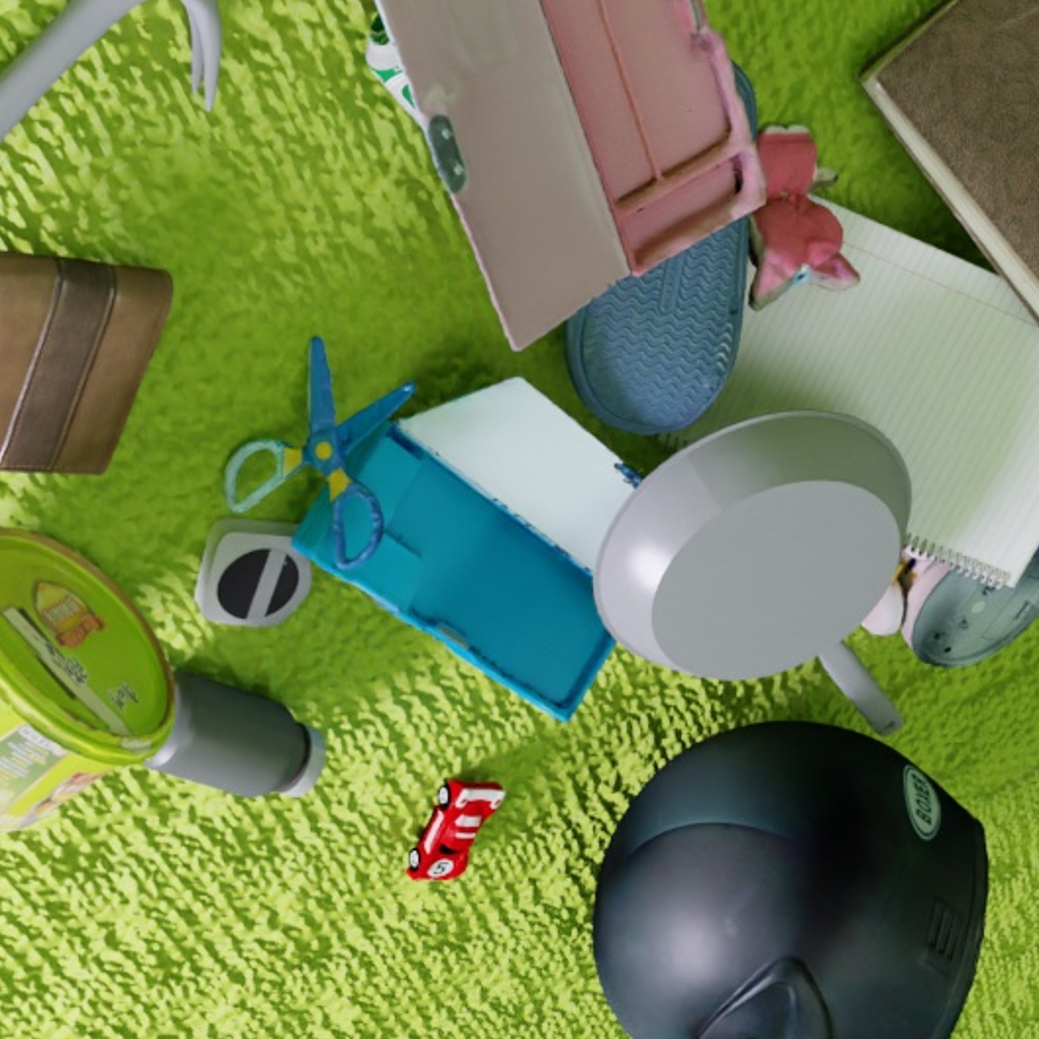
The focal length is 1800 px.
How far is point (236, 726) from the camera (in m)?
1.023
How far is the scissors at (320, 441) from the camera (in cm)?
96.6
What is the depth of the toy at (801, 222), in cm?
102.0
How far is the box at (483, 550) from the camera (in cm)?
106.0
